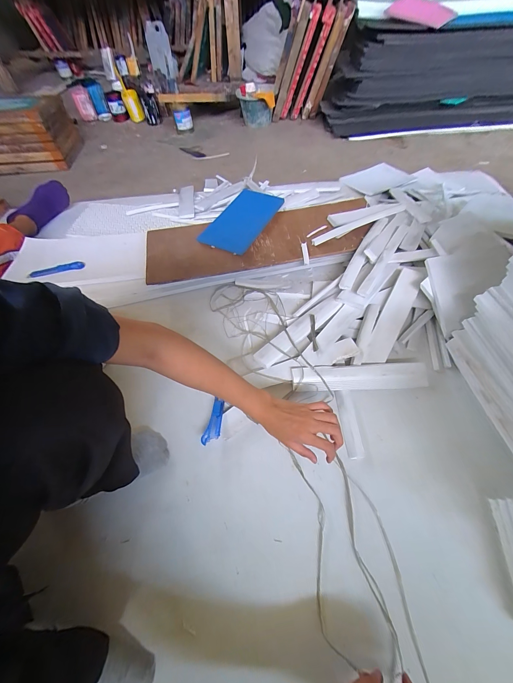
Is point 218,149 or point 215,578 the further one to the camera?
point 218,149

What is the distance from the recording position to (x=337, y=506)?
0.43 m

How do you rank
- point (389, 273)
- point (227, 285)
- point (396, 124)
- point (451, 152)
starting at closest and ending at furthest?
point (389, 273) < point (227, 285) < point (451, 152) < point (396, 124)

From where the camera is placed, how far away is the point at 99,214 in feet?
3.24

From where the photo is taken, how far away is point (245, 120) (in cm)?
162.6

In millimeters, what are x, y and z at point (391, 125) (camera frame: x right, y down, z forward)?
(791, -1270, 1517)

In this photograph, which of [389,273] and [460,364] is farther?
[389,273]

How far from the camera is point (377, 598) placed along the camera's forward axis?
36.8 centimetres

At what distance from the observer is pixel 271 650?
13.62 inches

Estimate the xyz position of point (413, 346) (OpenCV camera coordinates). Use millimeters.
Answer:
(364, 12, 597)

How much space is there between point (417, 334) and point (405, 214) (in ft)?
1.34

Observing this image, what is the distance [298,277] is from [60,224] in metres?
0.92

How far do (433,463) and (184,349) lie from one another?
0.49 metres

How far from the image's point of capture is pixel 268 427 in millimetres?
410

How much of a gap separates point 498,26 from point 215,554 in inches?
97.71

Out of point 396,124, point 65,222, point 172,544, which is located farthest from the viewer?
point 396,124

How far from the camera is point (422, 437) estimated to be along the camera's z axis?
500 mm

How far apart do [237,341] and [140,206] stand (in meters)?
0.73

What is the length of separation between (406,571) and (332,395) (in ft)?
0.93

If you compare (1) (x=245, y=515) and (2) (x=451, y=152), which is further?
(2) (x=451, y=152)

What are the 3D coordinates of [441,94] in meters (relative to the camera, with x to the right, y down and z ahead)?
(1.006, -1.345, 1.407)

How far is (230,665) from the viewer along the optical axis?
0.34 meters

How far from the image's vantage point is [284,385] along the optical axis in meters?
0.54
